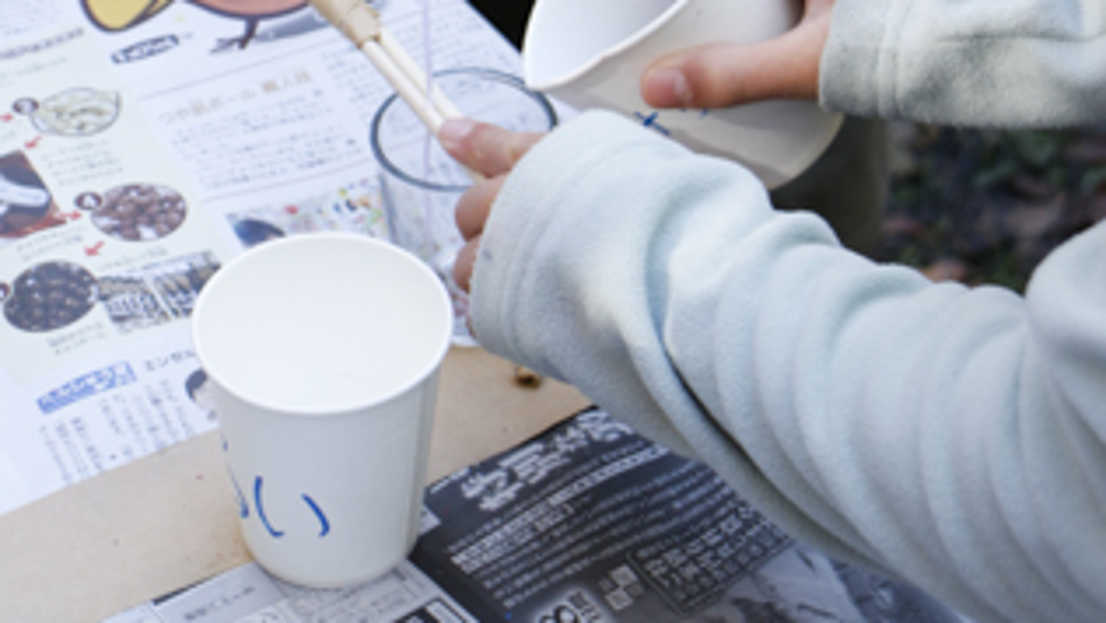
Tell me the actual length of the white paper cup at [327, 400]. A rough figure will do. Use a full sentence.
The length of the white paper cup at [327, 400] is about 94 millimeters.
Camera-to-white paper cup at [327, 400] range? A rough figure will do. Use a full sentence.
The white paper cup at [327, 400] is at a depth of 730 millimeters.
